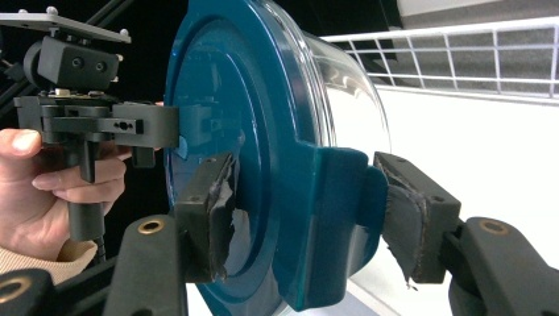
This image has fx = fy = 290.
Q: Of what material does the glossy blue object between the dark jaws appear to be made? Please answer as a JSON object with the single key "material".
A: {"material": "plastic"}
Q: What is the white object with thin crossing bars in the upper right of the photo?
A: A wire rack
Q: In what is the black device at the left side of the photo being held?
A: A person's hand
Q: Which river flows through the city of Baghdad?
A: The Tigris
Q: How far is the spot at (360, 163) located from the lid near (224, 84)? In meters, please.
A: 0.062 m
